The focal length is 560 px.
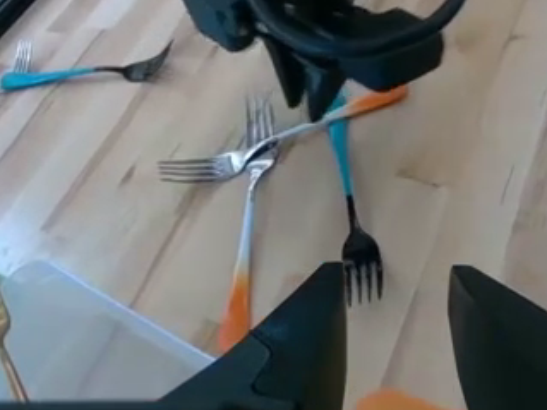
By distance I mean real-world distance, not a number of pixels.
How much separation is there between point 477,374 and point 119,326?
1.153 ft

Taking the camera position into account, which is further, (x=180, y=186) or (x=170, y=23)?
(x=170, y=23)

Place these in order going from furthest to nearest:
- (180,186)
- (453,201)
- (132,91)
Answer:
(132,91), (180,186), (453,201)

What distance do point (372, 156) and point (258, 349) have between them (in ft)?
1.151

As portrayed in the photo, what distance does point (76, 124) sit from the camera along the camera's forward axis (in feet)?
1.753

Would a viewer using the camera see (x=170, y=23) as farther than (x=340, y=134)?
Yes

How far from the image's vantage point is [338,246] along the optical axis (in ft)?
1.248

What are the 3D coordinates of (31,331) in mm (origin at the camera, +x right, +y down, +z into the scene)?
(-171, 91, 425)

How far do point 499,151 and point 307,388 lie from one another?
35.7cm

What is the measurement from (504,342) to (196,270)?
346 mm

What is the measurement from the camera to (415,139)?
40.6 centimetres

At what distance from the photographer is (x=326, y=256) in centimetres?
37.9

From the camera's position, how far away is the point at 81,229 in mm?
463

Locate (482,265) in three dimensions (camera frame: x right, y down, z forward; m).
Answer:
(0.133, 0.038, 0.339)

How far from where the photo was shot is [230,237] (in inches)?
16.25

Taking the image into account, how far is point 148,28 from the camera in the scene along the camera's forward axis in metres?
0.582

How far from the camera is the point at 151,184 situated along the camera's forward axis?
0.466 m

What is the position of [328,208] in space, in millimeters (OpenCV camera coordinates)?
(40, 2, 399)

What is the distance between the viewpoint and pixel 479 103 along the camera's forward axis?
0.404 meters

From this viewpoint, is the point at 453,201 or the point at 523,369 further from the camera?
the point at 453,201

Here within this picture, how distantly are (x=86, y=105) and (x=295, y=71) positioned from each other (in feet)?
0.792

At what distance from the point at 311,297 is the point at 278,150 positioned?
358 mm

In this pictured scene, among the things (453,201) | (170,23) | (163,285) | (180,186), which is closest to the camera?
(453,201)
